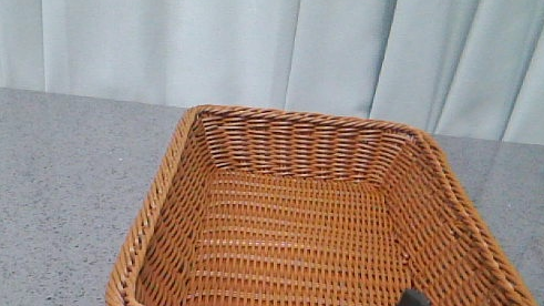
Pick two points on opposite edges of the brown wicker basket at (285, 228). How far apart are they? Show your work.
True size ~ 24.2 cm
Edge pixels: (127, 239), (514, 267)
Size in pixels = sqrt((514 - 127)**2 + (267 - 239)**2) = 388 px
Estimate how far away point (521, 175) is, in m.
0.648
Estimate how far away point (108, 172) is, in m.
0.544
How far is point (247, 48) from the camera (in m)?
0.695
